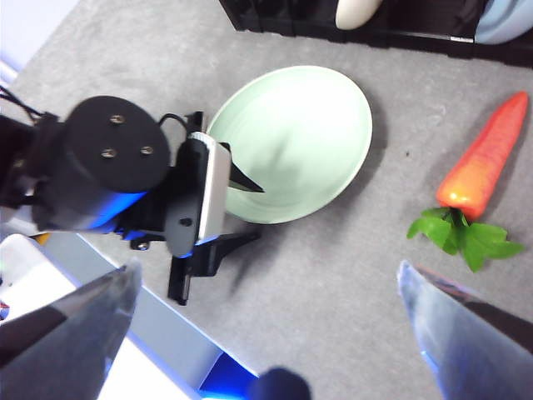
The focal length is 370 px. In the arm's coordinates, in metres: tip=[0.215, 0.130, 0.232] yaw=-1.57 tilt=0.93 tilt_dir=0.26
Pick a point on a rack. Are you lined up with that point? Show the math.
Rack: pixel (283, 17)
Spot straight below the gripper: (356, 355)
Offset right in the image: about -0.047 m
Offset up in the image: about 0.406 m
Image right, in the arm's axes = (cos(yaw), sin(yaw)) = (cos(-1.57), sin(-1.57)) = (0.001, -1.000)
Image up, in the arm's axes = (-sin(yaw), cos(yaw)) = (1.000, 0.001)
Move = offset right * image right + offset up * image up = -0.047 * (0.001, -1.000) + 0.406 * (1.000, 0.001) = (0.406, 0.047) m
Goal = tip + move = (0.215, 0.130) + (0.406, 0.047) = (0.621, 0.177) m
Length of the move = sqrt(0.406^2 + 0.047^2) = 0.409 m
Lined up (within 0.02 m)? 0.409 >= 0.02, so no
